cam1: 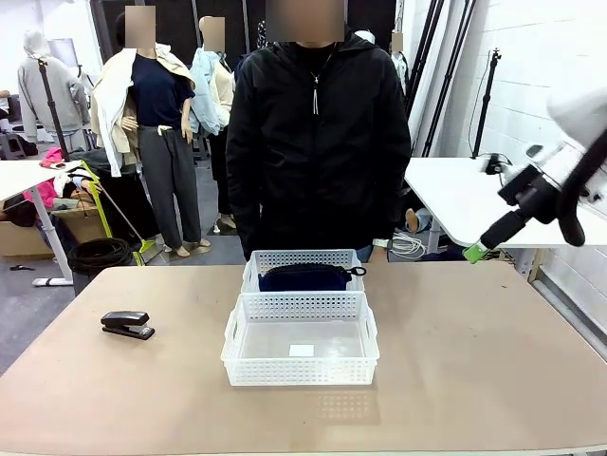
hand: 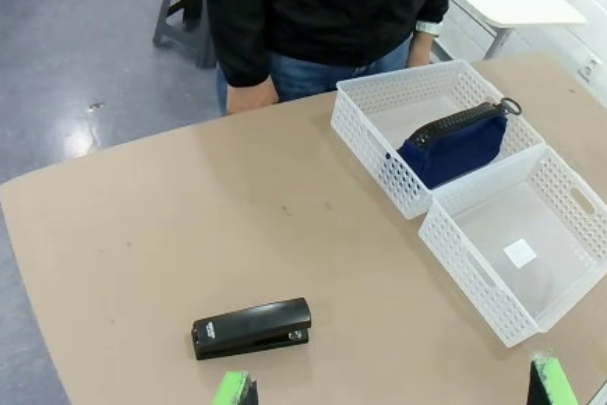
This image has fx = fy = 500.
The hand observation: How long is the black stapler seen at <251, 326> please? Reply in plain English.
The length of the black stapler seen at <251, 326> is about 117 millimeters.

